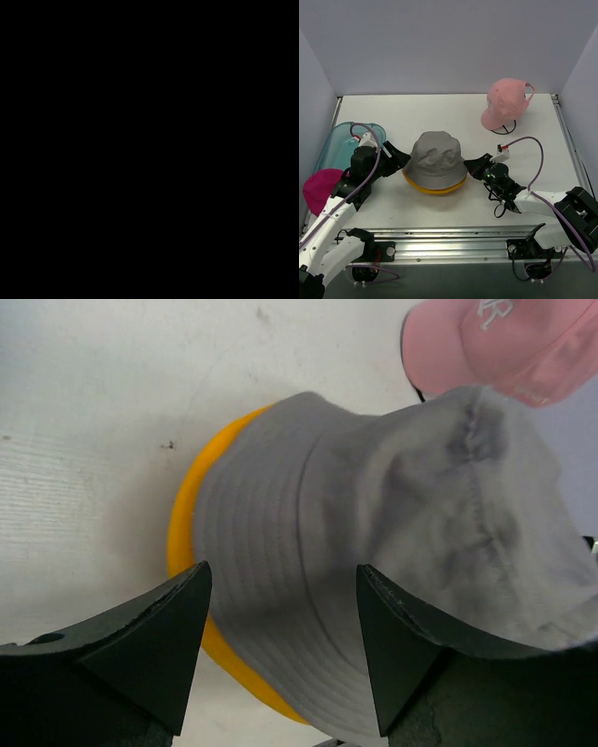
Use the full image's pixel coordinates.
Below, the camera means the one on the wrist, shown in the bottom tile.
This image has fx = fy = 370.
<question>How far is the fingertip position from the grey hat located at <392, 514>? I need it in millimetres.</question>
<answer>49</answer>
